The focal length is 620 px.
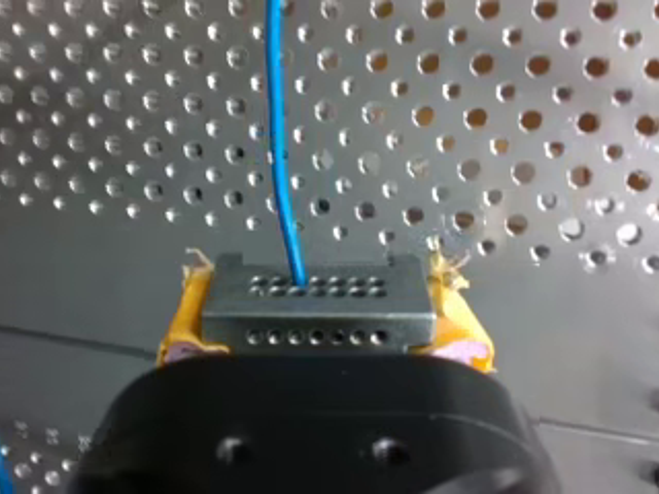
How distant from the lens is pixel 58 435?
322 millimetres

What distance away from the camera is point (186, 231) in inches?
11.18

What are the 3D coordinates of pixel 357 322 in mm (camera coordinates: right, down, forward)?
(5, 13, 109)

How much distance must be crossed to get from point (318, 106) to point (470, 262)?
0.091m

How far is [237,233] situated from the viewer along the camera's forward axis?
0.277 m

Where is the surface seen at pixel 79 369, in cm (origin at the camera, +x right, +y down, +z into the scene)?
(-12.7, 6.2, 31.2)

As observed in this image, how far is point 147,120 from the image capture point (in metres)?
0.282

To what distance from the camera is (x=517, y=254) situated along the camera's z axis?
245mm

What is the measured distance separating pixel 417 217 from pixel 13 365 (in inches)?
8.88

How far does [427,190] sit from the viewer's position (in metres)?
0.252

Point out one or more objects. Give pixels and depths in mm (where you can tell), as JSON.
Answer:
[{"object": "cable", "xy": [281, 155]}, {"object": "connector", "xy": [314, 295], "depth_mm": 115}]

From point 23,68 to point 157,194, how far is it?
0.289 ft

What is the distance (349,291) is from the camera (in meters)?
0.116

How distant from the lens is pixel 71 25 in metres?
0.285

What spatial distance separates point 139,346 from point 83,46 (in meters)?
0.142

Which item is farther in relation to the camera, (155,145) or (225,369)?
(155,145)

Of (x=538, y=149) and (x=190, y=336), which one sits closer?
(x=190, y=336)

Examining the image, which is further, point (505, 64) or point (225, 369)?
point (505, 64)
